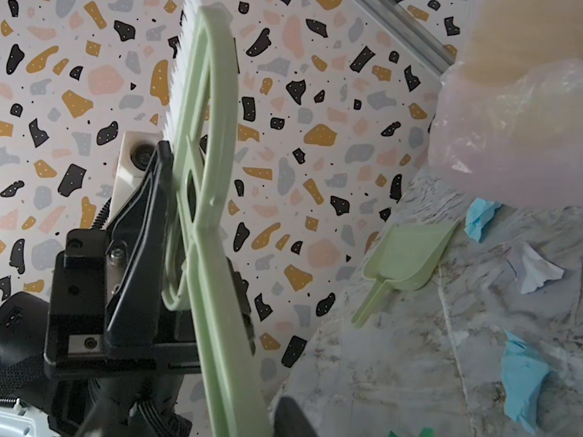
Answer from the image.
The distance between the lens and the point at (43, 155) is 659 millimeters.
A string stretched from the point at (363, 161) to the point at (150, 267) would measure 725 millimeters.
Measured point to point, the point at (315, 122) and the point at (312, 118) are 10 millimeters apart.
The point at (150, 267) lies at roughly 166 millimeters from the camera.
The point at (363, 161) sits 856 millimeters from the camera.
